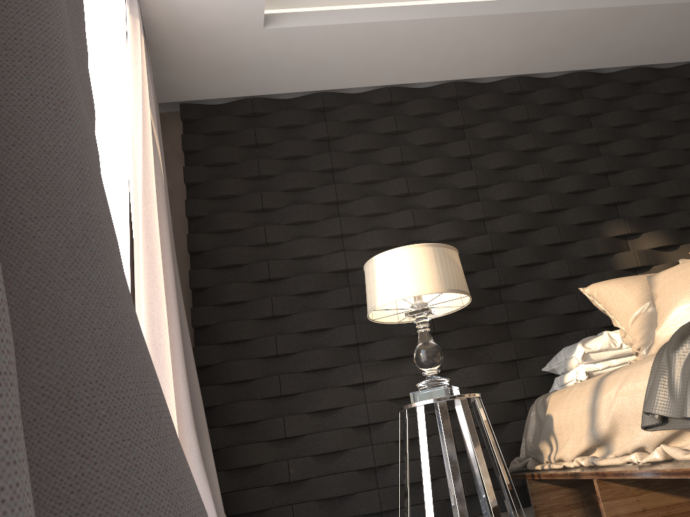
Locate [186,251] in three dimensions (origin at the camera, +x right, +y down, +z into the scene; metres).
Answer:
(-0.83, -0.04, 3.36)

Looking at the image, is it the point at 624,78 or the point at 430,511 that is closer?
the point at 430,511

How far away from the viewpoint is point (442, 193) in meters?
3.39

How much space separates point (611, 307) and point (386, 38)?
1.78 meters

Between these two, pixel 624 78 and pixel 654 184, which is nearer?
pixel 654 184

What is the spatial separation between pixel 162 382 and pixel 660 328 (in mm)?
1843

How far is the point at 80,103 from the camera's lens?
454mm

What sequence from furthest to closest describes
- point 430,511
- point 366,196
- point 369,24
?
point 366,196, point 369,24, point 430,511

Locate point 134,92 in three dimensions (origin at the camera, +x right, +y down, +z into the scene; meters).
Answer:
(-0.82, -0.65, 2.51)

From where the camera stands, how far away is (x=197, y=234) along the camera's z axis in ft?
10.8

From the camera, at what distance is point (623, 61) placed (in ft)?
12.0

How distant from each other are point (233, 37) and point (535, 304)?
207 cm

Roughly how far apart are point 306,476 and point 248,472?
272 mm

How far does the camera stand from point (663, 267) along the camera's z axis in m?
3.26

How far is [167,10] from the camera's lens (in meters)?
2.91

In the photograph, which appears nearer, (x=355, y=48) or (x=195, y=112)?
(x=355, y=48)

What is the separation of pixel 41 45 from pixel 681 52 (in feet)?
13.4

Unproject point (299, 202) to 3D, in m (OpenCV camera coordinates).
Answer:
(-0.24, -0.31, 3.41)

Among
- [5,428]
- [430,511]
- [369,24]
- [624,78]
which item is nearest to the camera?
[5,428]

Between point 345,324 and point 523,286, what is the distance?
3.19 feet

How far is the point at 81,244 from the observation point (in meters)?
0.40

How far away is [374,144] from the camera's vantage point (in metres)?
3.50

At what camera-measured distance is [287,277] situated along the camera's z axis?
10.7 ft
